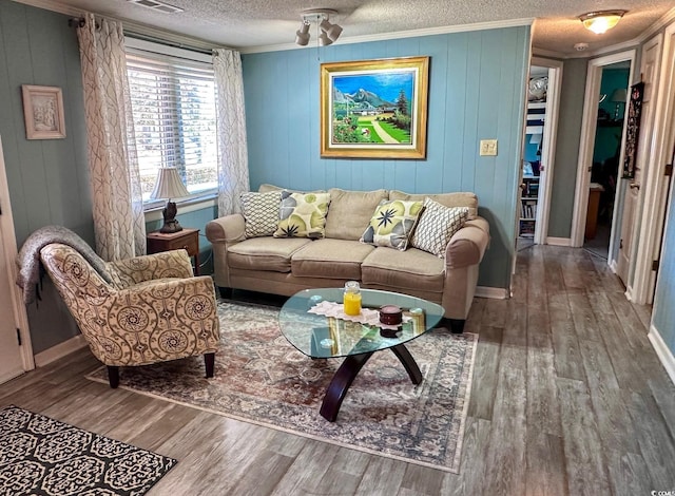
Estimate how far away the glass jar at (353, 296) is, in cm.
262.3
